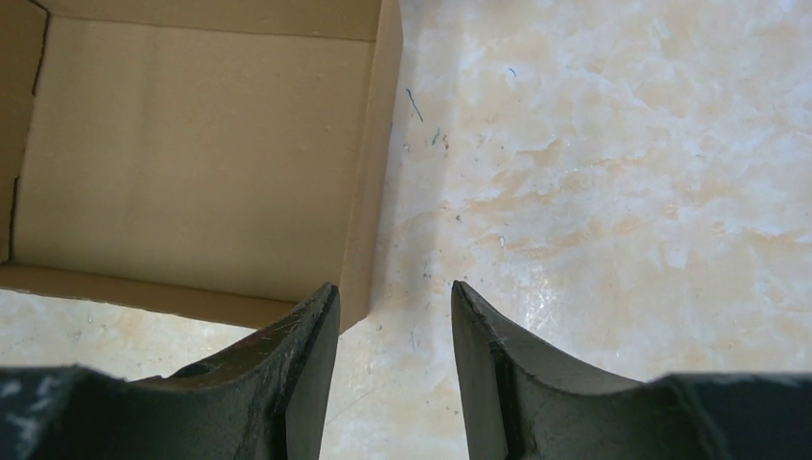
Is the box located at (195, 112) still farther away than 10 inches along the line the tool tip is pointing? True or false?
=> false
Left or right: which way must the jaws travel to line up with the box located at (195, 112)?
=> left
